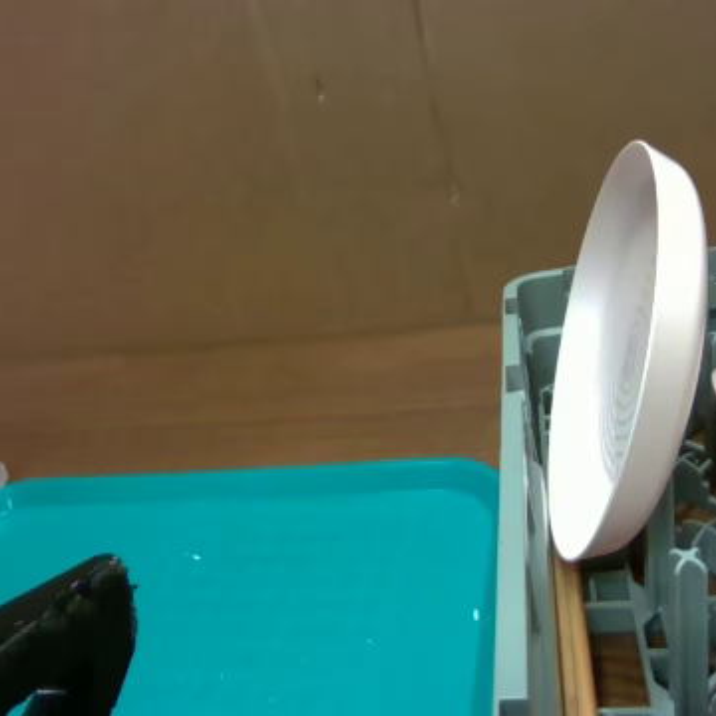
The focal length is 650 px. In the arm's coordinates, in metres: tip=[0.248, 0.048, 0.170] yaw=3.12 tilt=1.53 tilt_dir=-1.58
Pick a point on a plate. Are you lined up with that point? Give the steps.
Plate: pixel (613, 368)
Going straight down, the gripper lands: below the image
Error right in the image ≈ 0.072 m
Error up in the image ≈ 0.228 m
Image right, in the arm's axes = (cos(yaw), sin(yaw)) = (cos(3.12), sin(3.12)) = (-1.000, 0.022)
Image up, in the arm's axes = (-sin(yaw), cos(yaw)) = (-0.022, -1.000)
Move = error right × image right + error up × image up = 0.072 × (-1.000, 0.022) + 0.228 × (-0.022, -1.000) = (-0.077, -0.226) m
New position = tip + move = (0.248, 0.048) + (-0.077, -0.226) = (0.171, -0.178) m
Distance to move = √((-0.077)² + (-0.226)²) = 0.239 m
Lined up (within 0.02 m)? 0.239 ≥ 0.02, so no
